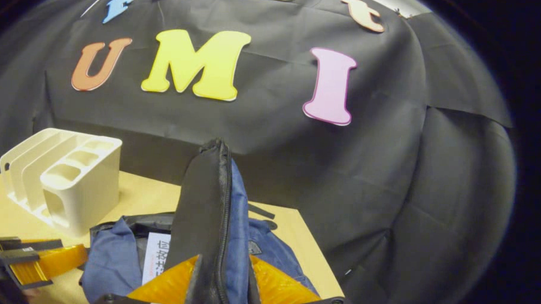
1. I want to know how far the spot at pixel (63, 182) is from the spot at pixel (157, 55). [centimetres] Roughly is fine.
58
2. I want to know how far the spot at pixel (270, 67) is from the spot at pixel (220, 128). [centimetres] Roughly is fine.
28
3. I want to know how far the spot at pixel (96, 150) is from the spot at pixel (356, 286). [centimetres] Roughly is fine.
112
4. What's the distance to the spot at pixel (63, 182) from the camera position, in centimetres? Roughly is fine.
23
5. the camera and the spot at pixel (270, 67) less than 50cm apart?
no
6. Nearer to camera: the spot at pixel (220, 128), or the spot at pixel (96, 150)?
spot at pixel (96, 150)
